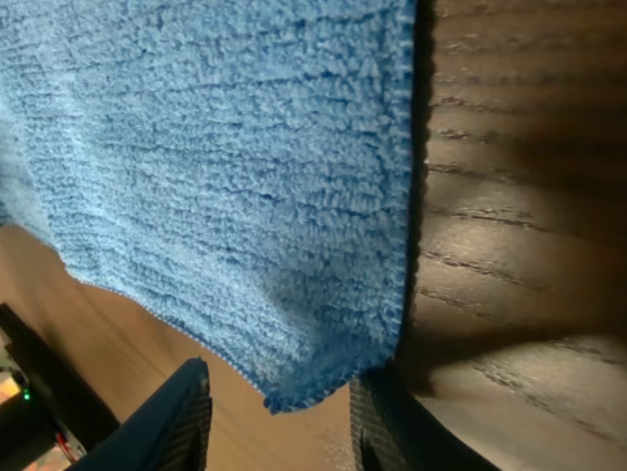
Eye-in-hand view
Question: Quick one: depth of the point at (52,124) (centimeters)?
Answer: About 13.7 cm.

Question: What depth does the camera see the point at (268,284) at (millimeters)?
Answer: It's roughly 95 mm from the lens.

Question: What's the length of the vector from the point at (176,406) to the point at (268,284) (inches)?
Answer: Looks like 1.3 in.

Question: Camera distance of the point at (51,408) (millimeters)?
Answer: Around 352 mm.

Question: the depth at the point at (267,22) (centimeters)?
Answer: It's 6.9 cm away.

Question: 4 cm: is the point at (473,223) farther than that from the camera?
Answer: Yep

